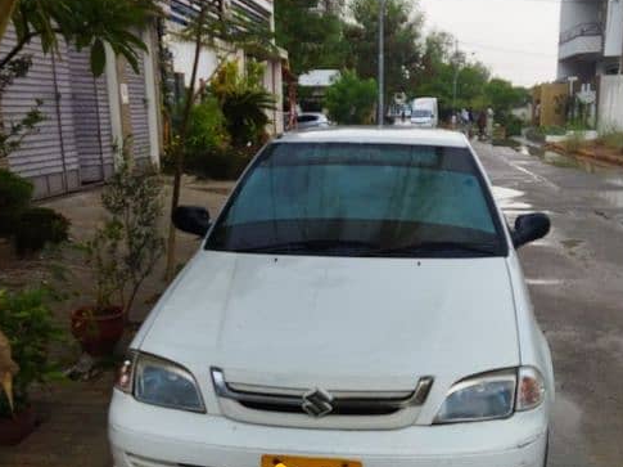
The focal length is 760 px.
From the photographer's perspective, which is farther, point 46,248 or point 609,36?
point 609,36

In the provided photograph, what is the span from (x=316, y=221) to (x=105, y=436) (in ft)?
4.95

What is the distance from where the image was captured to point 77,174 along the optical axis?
40.0 feet

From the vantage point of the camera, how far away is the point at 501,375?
107 inches

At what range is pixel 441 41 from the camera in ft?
222

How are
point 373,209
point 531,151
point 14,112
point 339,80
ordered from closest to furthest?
1. point 373,209
2. point 14,112
3. point 531,151
4. point 339,80

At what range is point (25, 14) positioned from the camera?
13.5 feet

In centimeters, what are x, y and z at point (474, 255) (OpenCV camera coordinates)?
(77, 10, 357)

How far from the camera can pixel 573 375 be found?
4738mm

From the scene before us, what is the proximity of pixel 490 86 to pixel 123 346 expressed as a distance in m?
78.5

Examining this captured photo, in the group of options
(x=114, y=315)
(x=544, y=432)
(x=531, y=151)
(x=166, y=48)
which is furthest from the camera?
(x=531, y=151)

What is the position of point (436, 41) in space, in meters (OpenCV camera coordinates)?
(10.48, -15.98, 64.53)

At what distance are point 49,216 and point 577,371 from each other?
529 centimetres

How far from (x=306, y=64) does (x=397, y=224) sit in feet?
104

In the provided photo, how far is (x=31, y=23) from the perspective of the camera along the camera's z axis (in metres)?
4.32

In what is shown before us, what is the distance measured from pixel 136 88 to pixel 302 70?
870 inches

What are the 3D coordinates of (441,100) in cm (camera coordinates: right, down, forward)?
(1170, -1186, 6887)

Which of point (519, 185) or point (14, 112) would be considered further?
point (519, 185)

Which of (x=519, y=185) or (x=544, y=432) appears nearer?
(x=544, y=432)

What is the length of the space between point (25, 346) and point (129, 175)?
2103 millimetres

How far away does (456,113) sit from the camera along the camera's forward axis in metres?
64.4

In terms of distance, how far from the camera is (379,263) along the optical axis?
3467 mm

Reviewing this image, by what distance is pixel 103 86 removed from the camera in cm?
1329
